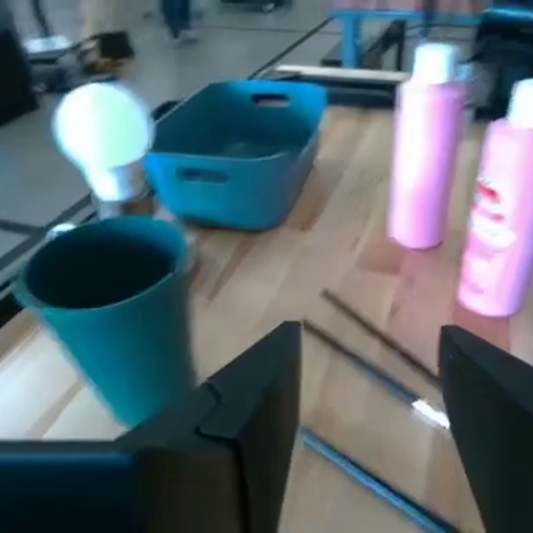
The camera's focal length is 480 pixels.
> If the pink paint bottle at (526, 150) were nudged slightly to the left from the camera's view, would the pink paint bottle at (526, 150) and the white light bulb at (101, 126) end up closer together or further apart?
closer together
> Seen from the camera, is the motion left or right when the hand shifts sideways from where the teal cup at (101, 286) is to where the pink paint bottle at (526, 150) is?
right
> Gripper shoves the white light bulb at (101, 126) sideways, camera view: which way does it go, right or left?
left
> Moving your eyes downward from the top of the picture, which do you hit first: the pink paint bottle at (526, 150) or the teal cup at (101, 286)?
the pink paint bottle
